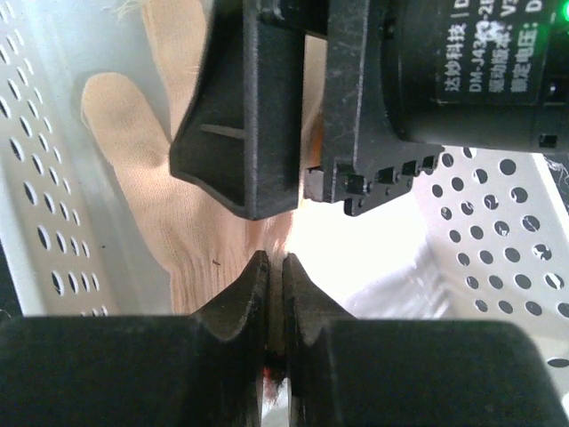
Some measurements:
### Measure the sideways offset of the white perforated plastic basket at x=481, y=229 from the jaws.
11.6 centimetres right

### what's the forward distance to the white perforated plastic basket at x=481, y=229 from the fingertips along the gripper's pointing direction
approximately 4.0 centimetres

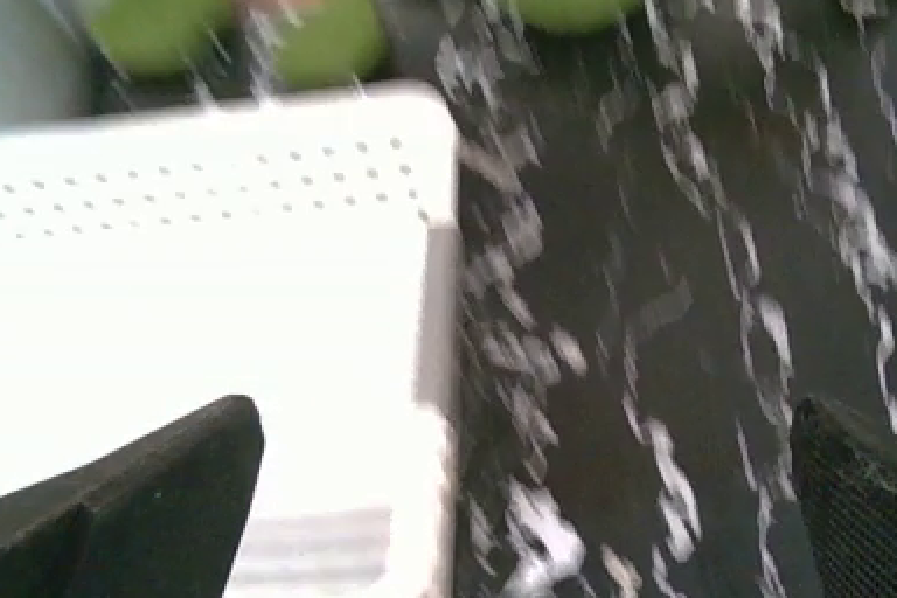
### Measure the sideways offset of the white perforated plastic basket at x=17, y=302 from the jaws.
25.5 centimetres left

### what's the forward distance to the white perforated plastic basket at x=17, y=302 from the fingertips along the gripper's pointing direction
approximately 20.4 centimetres

